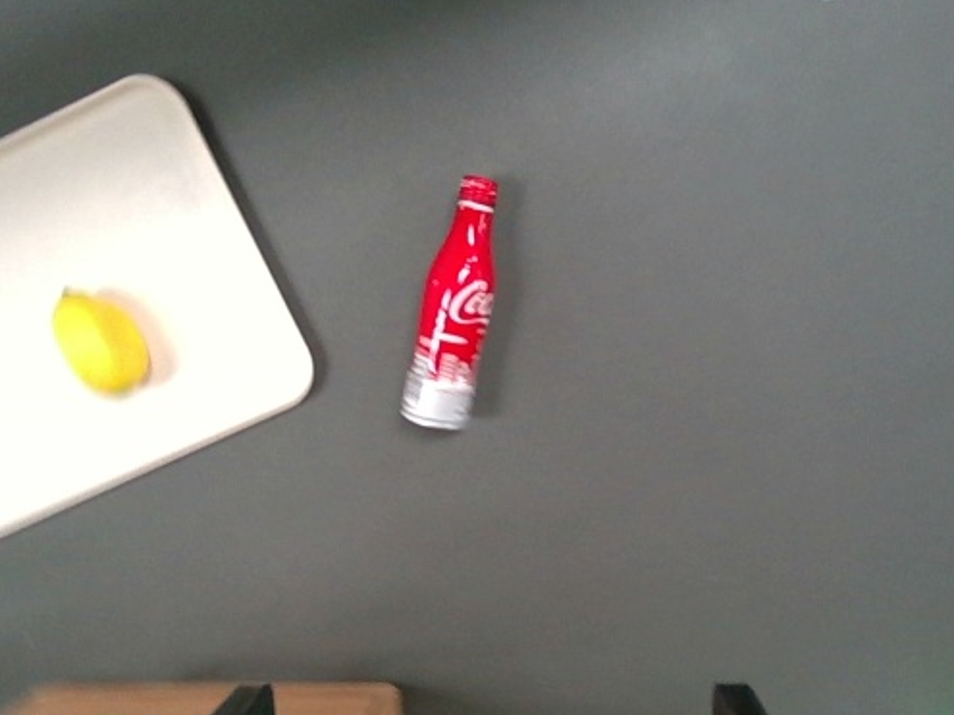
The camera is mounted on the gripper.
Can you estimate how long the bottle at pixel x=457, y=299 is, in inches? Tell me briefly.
Taking its longest dimension, the bottle at pixel x=457, y=299 measures about 7.3 in.
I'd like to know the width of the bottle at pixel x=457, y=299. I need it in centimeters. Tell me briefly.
The width across the bottle at pixel x=457, y=299 works out to 4.9 cm.
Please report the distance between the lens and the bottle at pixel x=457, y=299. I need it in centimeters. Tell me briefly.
The distance between the lens and the bottle at pixel x=457, y=299 is 53.4 cm.
